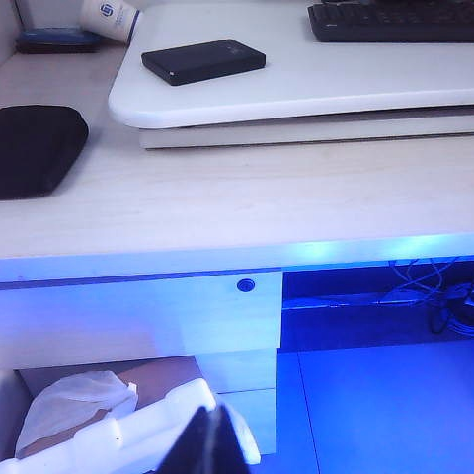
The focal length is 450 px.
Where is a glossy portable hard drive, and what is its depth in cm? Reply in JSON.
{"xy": [202, 61], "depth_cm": 48.5}
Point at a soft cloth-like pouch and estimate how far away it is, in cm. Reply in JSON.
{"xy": [18, 150], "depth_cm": 42.5}
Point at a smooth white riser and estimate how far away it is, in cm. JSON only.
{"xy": [349, 80], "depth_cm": 47.8}
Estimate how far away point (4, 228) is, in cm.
37.2
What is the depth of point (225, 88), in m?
0.461
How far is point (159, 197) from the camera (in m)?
0.408
